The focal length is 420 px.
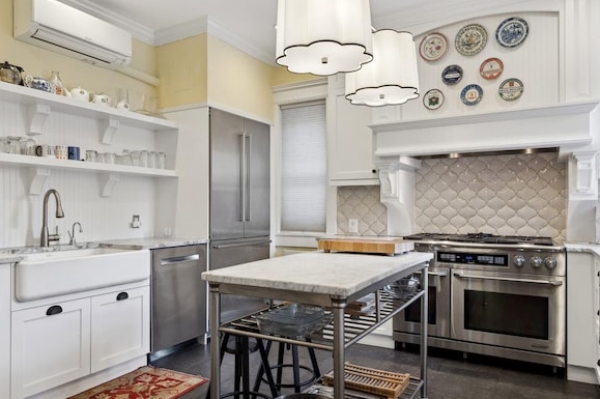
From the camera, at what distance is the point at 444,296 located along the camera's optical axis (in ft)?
11.2

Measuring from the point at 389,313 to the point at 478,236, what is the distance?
1.88 meters

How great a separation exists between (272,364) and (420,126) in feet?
7.71

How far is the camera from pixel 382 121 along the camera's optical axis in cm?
371

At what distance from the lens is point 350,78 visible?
2.26 m

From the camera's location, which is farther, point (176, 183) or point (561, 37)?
point (176, 183)

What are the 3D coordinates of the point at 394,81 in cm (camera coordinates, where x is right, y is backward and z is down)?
(48, -214, -61)

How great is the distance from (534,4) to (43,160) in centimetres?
381

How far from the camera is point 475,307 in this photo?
3.30 meters

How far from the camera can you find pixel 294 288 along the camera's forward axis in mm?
1568

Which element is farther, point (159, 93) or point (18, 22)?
point (159, 93)

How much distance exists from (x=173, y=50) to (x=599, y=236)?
4.11 metres

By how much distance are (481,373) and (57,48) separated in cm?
409

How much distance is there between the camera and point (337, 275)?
5.71 feet

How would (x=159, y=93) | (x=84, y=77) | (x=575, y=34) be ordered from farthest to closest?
(x=159, y=93) → (x=84, y=77) → (x=575, y=34)

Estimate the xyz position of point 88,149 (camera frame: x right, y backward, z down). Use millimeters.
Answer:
(-1786, -3567, -419)

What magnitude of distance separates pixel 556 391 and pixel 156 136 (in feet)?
13.1

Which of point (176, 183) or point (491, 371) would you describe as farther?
point (176, 183)

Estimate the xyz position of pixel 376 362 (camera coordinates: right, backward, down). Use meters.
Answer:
(0.62, -3.32, 1.31)

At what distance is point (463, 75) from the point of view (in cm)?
346

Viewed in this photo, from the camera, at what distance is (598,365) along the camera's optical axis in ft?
8.88

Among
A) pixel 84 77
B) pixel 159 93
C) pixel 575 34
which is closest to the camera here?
pixel 575 34

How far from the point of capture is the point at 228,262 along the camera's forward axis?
13.3 ft
